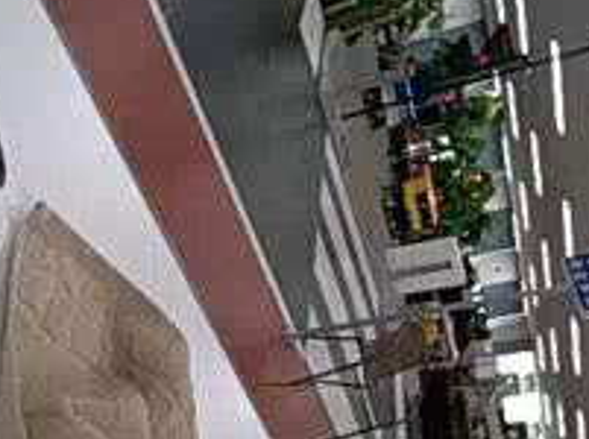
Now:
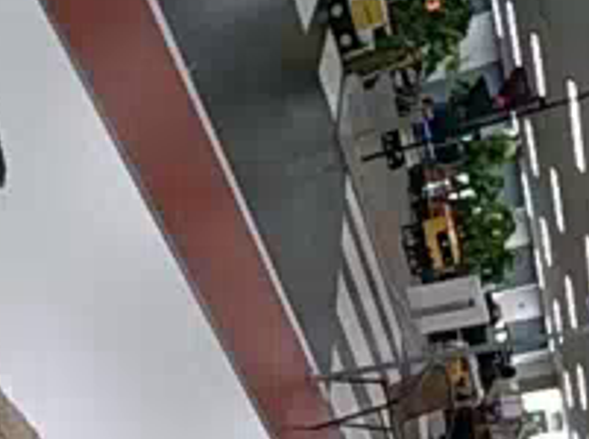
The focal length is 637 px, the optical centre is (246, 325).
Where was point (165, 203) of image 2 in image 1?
[139, 153]
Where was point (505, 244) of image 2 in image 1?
[484, 207]
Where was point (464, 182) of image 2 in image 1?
[444, 144]
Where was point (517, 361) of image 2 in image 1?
[492, 324]
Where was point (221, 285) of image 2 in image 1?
[196, 239]
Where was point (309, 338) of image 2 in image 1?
[286, 297]
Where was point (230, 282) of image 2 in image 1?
[205, 236]
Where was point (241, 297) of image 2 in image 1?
[217, 251]
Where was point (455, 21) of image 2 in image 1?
out of view
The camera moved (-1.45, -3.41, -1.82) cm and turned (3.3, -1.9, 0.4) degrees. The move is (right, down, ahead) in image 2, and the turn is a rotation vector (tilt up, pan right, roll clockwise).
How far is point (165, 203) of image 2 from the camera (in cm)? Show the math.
Same point in image 1: (139, 153)
Lens distortion: small
Without the rotation = (139, 153) rotated by (-3.3, 1.9, -0.4) degrees = (161, 193)
Parallax in y = 193 − 203 = -10 px
Pixels from centre = 193 − 325 = -132 px
Depth = (focal length × move down − pixels from centre × move ahead) / parallax = (637 × (-3.41) − (-132) × (-1.82)) / (-10) = (-2172.17 − 240.24) / (-10) = -2412.41 / (-10) = 241.2 cm
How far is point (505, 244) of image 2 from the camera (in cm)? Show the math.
Same point in image 1: (484, 207)
Lens distortion: small
Without the rotation = (484, 207) rotated by (-3.3, 1.9, -0.4) degrees = (505, 242)
Parallax in y = 242 − 244 = -2 px, too small to triangulate
Depth ≈ 979.3 cm
